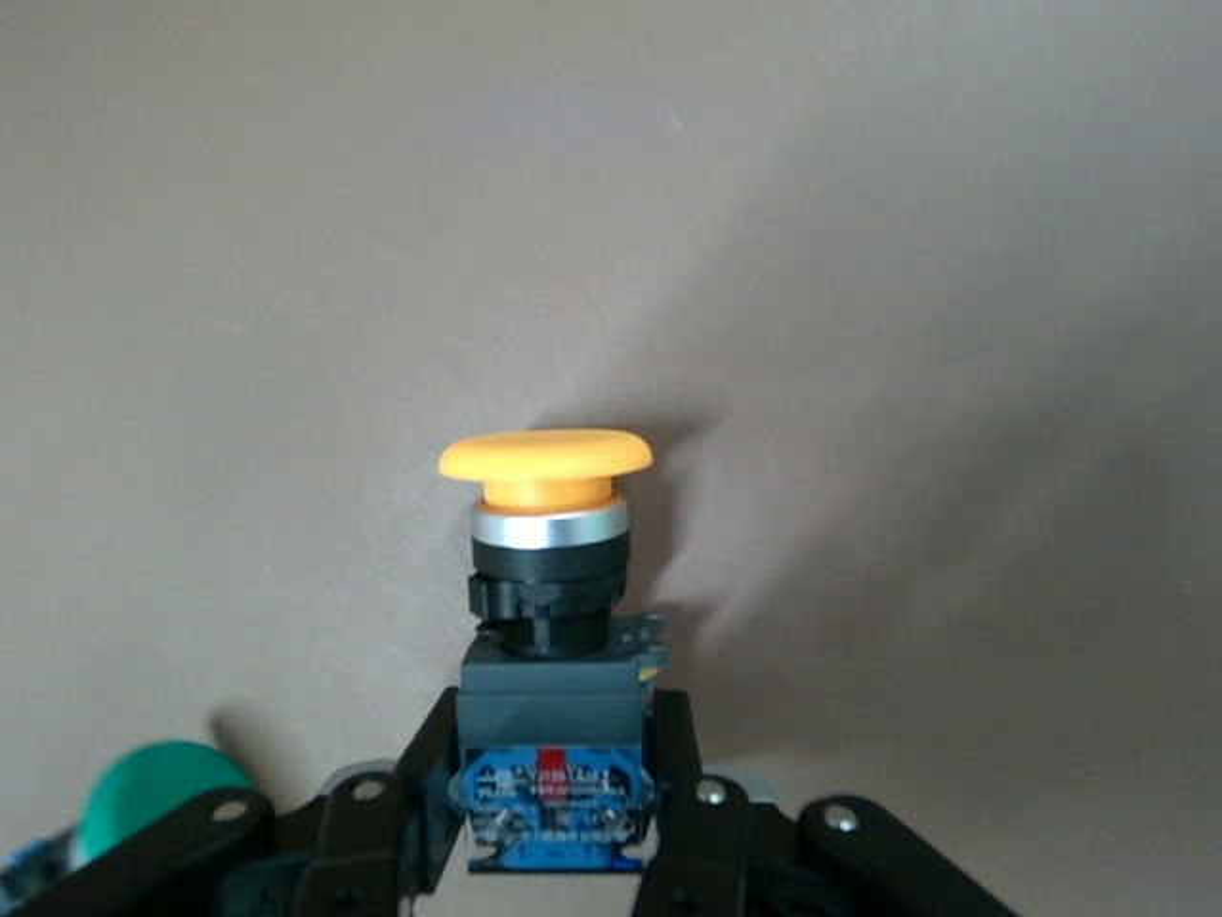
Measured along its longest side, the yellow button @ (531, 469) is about 36 millimeters.
